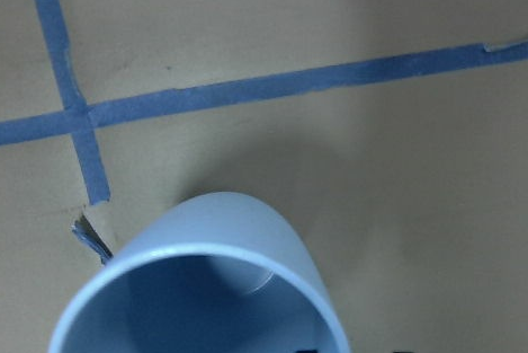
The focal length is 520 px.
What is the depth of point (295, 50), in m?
0.220
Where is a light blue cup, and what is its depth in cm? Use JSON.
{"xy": [182, 336], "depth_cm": 20.2}
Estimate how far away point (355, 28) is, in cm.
21.9
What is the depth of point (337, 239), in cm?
24.0
